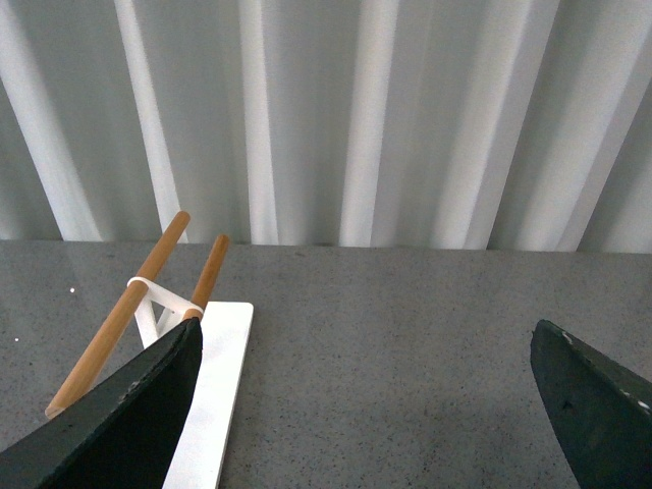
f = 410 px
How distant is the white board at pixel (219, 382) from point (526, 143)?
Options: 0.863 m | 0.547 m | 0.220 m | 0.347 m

0.547 m

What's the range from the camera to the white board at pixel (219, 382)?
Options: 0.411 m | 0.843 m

0.411 m

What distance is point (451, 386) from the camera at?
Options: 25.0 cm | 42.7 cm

42.7 cm

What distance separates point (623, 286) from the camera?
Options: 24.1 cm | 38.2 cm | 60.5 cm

60.5 cm

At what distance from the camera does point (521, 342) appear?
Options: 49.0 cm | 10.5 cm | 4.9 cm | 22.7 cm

49.0 cm

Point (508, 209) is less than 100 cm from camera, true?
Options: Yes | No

Yes

